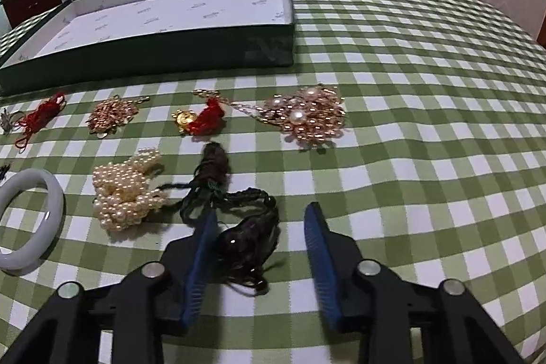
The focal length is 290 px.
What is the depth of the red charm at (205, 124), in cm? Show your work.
Physical span ≈ 2.2 cm
Endpoints: (197, 135), (220, 105)
Span in the image = sqrt((220 - 197)^2 + (135 - 105)^2) = 38 px
Distance from the camera = focal length * physical span / span in the image = 290 * 2.2 / 38 = 16.8 cm
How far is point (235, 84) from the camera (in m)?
0.203
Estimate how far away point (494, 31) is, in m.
0.282
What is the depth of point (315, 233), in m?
0.105
